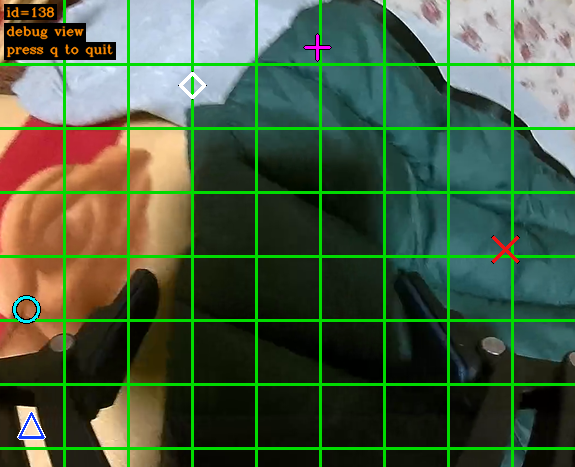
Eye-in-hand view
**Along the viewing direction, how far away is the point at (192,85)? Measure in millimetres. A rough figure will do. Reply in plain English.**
Along the camera's viewing axis, the point at (192,85) is 192 millimeters out.

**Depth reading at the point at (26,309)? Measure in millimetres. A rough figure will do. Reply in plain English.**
The camera is separated from the point at (26,309) by 132 millimeters.

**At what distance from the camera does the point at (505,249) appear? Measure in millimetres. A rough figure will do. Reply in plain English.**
Along the camera's viewing axis, the point at (505,249) is 119 millimeters out.

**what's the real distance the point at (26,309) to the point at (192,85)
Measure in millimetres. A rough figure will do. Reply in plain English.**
A string stretched from the point at (26,309) to the point at (192,85) would measure 165 millimeters.

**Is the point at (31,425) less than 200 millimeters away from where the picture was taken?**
Yes

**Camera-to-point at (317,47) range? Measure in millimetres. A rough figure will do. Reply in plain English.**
From where the picture was taken, the point at (317,47) is about 103 millimeters away.

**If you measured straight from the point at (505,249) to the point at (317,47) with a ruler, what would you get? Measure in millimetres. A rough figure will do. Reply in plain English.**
A straight line from the point at (505,249) to the point at (317,47) would be 109 millimeters long.

